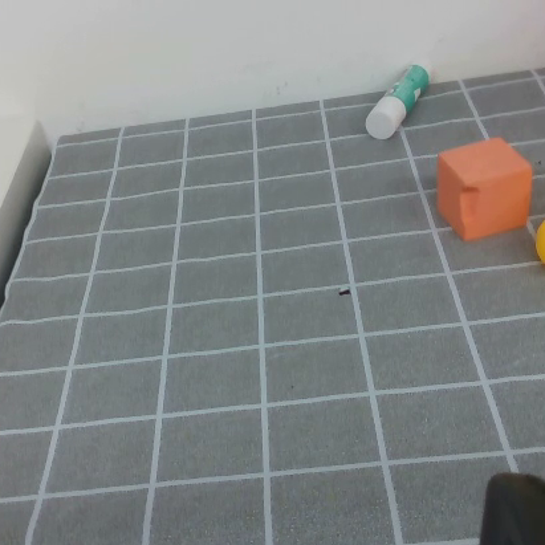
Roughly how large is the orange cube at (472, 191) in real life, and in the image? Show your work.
Actual size ≈ 5.4 cm
Endpoints: (438, 200), (531, 177)
Size in pixels = √((531 − 438)² + (200 − 177)²) = 96 px
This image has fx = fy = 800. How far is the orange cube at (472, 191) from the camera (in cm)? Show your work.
Distance from the camera = focal length × actual size ÷ size in pixels = 800 × 5.4 ÷ 96 = 45.0 cm
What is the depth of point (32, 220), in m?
0.56
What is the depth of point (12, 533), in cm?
35.3
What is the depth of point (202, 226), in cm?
52.2
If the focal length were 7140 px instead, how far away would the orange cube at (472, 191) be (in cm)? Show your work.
Distance from the camera = focal length × actual size ÷ size in pixels = 7140 × 5.4 ÷ 96 = 401.6 cm
